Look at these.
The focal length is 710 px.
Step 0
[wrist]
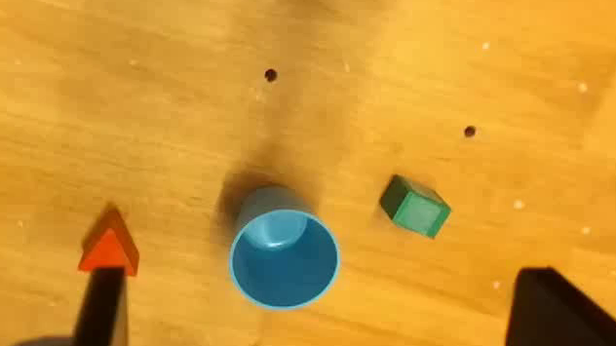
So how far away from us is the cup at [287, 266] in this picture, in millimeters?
595

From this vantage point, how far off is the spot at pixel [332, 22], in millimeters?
563

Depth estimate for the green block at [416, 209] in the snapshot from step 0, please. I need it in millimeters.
567

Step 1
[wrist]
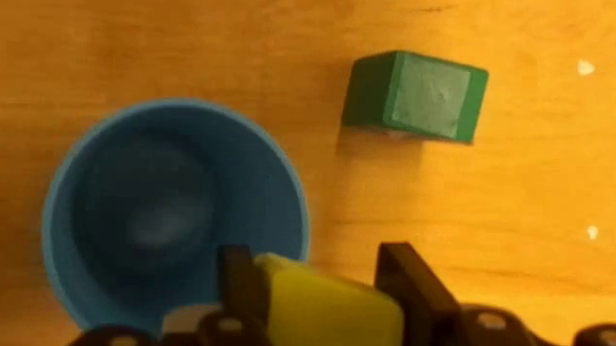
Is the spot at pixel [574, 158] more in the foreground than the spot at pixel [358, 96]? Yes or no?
no

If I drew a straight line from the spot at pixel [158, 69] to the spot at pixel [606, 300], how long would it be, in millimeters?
251

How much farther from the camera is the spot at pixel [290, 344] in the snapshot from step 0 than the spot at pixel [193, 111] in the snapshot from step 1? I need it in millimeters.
422

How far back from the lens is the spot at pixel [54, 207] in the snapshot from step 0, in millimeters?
576

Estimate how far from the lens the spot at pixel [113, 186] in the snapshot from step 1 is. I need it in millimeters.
301

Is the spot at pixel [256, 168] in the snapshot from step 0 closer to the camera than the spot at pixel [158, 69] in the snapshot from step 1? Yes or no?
no

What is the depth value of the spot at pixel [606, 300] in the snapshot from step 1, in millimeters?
382

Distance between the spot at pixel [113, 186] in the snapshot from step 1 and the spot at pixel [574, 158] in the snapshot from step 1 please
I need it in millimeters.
221

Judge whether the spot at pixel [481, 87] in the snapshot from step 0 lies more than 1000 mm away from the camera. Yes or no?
no

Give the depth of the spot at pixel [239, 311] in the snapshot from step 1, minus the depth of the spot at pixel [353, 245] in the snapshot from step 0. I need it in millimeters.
-490

